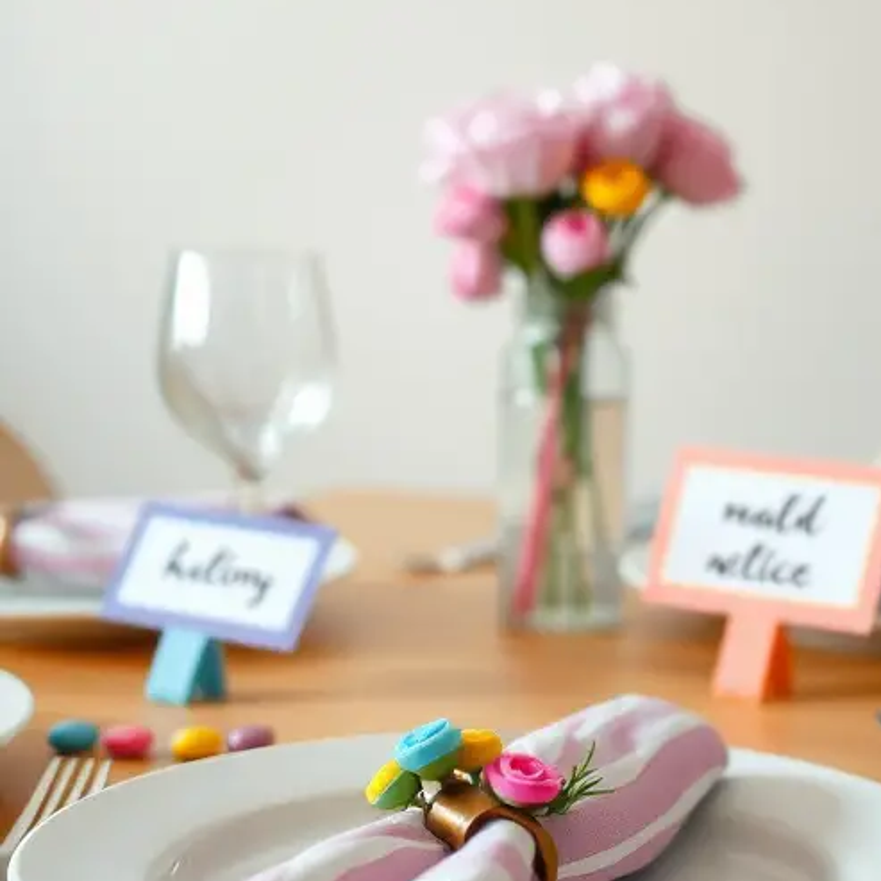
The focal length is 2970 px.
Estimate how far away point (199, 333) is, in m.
1.23
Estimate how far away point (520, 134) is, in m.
1.23
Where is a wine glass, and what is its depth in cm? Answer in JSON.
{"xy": [245, 354], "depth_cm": 122.8}
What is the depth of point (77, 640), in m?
1.24
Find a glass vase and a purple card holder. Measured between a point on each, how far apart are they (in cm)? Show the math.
Glass vase: pixel (562, 465), depth ≈ 128.1 cm
Purple card holder: pixel (220, 574), depth ≈ 115.9 cm
Difference in the image plane ≈ 14.2 cm
Depth difference = 128.1 - 115.9 = 12.2 cm
Distance = sqrt(difference in the image plane^2 + depth difference^2) = sqrt(14.2^2 + 12.2^2) = 18.7 cm
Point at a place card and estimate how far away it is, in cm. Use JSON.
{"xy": [774, 554], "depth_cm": 116.5}
